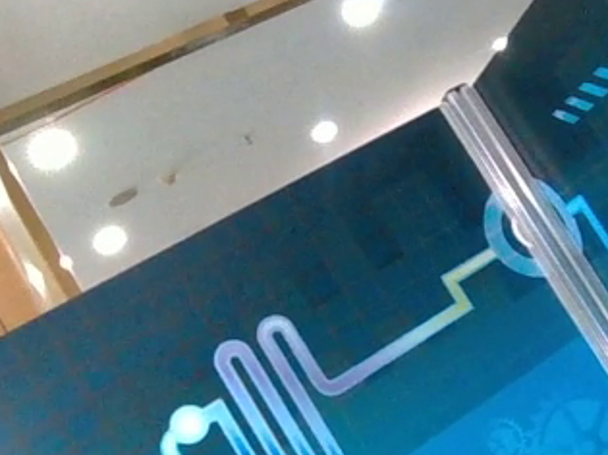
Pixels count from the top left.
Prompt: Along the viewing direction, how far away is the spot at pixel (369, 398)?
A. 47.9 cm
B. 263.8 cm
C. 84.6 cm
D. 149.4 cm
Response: C

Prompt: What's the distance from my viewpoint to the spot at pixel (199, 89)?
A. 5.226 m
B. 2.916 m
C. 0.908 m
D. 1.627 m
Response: B

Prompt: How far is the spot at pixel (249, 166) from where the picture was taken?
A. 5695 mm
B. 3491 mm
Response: B

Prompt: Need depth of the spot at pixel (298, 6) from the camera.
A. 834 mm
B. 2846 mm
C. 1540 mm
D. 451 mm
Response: B

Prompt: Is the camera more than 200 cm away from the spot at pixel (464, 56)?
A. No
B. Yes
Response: B

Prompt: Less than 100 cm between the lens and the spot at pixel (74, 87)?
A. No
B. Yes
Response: A

